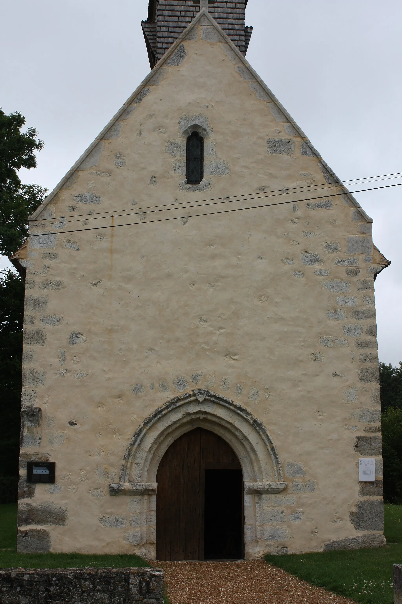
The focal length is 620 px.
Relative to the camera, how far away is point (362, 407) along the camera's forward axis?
8.73m

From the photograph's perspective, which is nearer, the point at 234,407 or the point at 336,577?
the point at 336,577

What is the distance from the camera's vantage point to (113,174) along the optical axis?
9.22 metres

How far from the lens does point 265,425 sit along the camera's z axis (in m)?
8.60

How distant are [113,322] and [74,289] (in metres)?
0.74

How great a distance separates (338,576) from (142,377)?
352 cm

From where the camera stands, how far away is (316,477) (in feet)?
27.9

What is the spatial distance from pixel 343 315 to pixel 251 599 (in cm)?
412

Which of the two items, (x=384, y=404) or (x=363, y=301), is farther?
(x=384, y=404)

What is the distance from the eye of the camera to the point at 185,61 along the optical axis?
9.70m

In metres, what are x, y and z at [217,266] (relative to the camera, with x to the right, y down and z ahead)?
(0.24, -0.52, 9.07)

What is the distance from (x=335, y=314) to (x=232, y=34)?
25.2ft

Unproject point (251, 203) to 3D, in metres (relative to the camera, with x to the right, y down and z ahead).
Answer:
(0.76, -1.47, 9.24)

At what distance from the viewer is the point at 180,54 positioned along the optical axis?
9703mm

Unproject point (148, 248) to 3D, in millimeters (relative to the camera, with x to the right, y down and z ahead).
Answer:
(-761, -781, 9070)

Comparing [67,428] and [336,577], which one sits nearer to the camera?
[336,577]

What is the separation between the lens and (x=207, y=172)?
30.6 ft

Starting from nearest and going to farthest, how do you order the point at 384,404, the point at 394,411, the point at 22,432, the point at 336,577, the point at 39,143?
the point at 336,577 < the point at 22,432 < the point at 39,143 < the point at 394,411 < the point at 384,404

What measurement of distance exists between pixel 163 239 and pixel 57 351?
7.23 feet

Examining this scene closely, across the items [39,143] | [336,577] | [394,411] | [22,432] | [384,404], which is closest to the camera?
[336,577]

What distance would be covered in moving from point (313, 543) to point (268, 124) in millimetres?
6074

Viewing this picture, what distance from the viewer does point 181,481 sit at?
8781 millimetres

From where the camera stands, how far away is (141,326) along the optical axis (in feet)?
28.9
